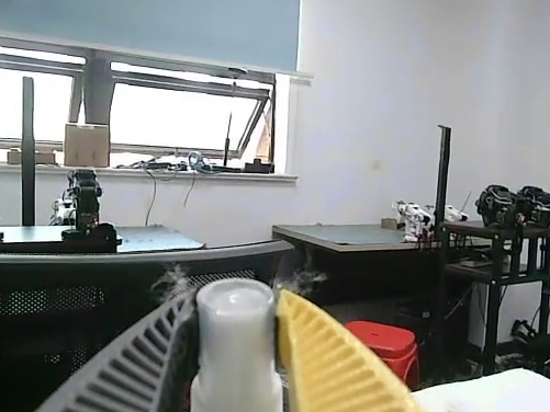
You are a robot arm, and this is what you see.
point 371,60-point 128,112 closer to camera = Point 128,112.
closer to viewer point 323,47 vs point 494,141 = Point 323,47.
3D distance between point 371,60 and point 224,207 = 116cm.
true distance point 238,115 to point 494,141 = 154cm.
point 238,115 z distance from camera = 251cm.
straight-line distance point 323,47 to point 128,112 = 106cm.
